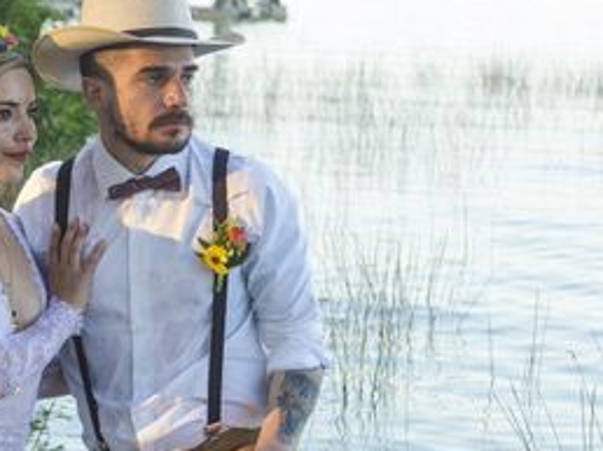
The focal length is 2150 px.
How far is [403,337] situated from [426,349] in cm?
24

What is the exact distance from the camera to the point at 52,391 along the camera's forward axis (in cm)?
625

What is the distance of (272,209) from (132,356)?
1.85 feet

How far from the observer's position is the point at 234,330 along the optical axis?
5935 mm

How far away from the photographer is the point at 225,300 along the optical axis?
19.2ft

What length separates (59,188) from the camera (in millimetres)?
6041

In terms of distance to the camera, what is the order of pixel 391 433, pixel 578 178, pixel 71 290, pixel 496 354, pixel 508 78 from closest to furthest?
pixel 71 290, pixel 391 433, pixel 496 354, pixel 578 178, pixel 508 78

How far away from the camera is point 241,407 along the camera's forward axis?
594 cm

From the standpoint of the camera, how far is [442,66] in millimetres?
42024

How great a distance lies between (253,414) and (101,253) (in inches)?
24.9

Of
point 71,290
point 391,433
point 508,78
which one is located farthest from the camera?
point 508,78

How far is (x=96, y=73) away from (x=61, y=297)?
0.65 meters

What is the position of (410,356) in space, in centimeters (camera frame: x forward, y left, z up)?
(1156, -58, -70)

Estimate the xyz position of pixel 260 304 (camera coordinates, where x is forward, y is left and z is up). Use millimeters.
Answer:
(5902, 112, -219)

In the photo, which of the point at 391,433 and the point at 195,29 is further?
the point at 391,433

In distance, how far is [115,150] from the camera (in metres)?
5.93

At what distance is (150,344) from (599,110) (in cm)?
2460

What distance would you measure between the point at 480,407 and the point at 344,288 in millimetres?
3089

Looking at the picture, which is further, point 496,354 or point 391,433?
point 496,354

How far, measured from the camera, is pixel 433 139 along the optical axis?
24480mm

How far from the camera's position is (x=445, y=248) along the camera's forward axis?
15.7 metres

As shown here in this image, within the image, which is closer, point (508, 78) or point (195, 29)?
point (195, 29)

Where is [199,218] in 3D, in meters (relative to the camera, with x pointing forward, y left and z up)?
(5.88, 0.28, 0.02)
